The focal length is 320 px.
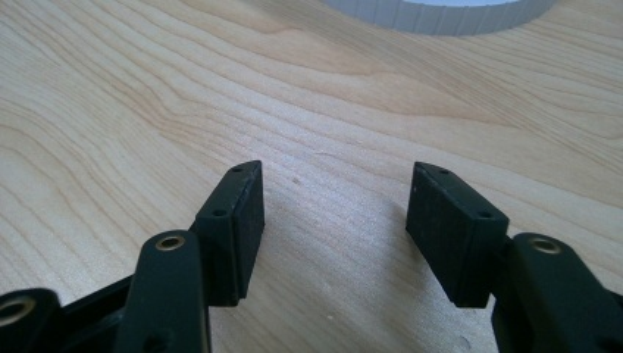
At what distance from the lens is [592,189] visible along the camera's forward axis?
116mm

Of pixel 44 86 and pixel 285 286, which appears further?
pixel 44 86

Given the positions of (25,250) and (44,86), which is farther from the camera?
(44,86)

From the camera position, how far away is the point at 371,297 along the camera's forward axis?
0.318ft

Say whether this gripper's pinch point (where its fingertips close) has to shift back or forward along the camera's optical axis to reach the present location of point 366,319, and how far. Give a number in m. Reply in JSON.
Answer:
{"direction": "back", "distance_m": 0.018}

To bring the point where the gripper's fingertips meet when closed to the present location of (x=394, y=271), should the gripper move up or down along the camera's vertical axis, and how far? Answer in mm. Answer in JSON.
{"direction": "down", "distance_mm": 24}

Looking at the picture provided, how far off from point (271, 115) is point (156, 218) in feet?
0.192

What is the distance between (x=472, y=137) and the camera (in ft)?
0.417

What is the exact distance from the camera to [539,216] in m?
0.111

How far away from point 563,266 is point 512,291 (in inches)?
0.40

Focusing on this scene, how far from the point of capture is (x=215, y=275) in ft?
0.232

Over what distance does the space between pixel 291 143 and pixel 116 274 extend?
0.241ft

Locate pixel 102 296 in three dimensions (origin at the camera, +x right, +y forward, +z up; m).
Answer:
(-0.041, 0.061, -0.023)

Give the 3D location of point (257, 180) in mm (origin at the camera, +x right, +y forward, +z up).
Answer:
(-15, 89, -1)

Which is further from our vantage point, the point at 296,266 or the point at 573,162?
the point at 573,162

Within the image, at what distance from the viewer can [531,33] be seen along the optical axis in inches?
6.31

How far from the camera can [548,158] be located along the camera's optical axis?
12.3 cm

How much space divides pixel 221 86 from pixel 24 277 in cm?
9.6

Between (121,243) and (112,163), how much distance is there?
33mm

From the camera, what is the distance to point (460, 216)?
70 mm

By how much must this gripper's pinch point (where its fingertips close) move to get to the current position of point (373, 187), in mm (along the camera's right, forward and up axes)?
(14, 3, 2)

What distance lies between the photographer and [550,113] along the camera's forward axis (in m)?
0.134

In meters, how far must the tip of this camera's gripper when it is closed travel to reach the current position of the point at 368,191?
0.012

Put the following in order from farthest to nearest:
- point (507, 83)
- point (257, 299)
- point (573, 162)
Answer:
point (507, 83) > point (573, 162) > point (257, 299)

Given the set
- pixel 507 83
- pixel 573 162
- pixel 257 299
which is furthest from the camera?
pixel 507 83

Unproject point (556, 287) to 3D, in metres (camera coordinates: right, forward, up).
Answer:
(0.041, 0.053, -0.019)
